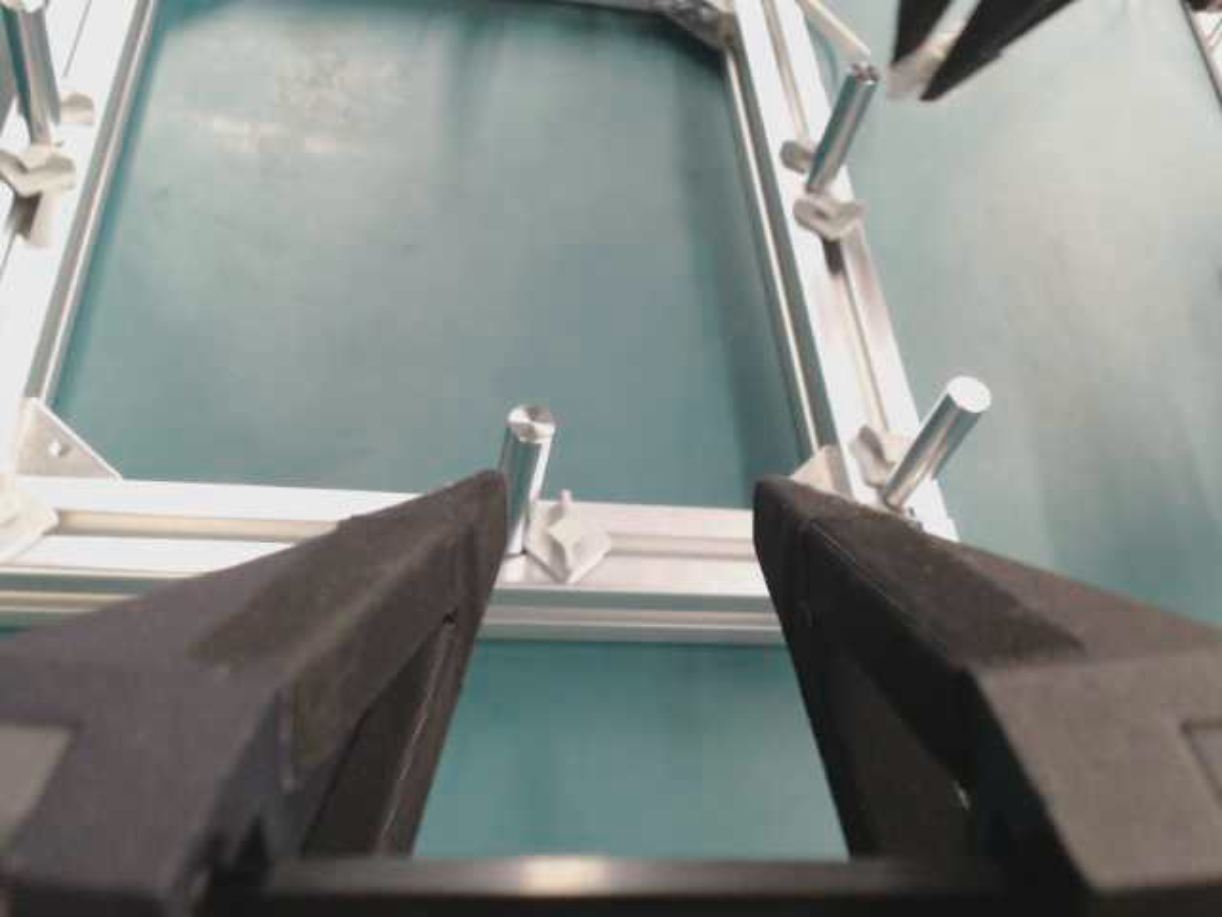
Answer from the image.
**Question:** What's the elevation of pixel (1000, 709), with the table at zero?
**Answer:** 25.5 centimeters.

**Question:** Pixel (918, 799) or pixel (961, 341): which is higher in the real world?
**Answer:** Pixel (918, 799).

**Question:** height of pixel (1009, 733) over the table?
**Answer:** 25.6 centimeters.

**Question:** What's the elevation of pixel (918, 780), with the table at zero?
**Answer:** 22.6 centimeters.

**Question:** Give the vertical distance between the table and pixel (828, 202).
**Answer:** 3.4 centimeters.

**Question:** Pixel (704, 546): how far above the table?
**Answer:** 2.3 centimeters.

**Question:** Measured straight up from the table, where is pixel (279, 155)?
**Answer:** 0.0 centimeters.

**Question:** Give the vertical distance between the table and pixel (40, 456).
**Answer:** 2.2 centimeters.

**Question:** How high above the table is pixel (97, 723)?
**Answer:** 24.7 centimeters.

